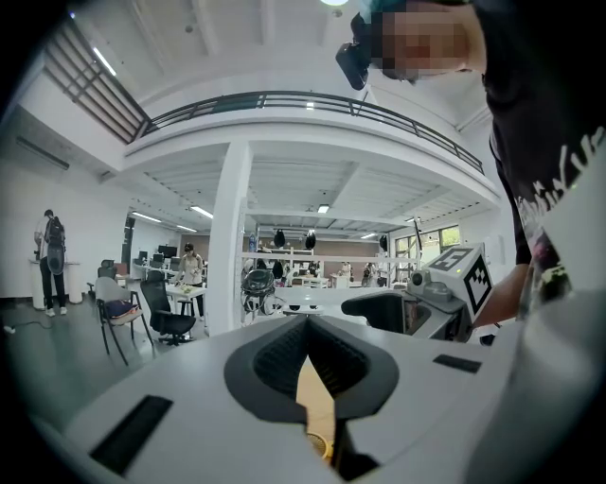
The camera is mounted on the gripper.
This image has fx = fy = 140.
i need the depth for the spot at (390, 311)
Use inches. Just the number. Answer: 7.9
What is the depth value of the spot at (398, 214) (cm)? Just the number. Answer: 354.7
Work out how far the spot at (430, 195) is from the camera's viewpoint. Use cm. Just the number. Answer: 243.0
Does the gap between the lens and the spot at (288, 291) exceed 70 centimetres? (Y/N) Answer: Y
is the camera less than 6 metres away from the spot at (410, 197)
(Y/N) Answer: Y
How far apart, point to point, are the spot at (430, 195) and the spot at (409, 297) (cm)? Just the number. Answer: 358.2
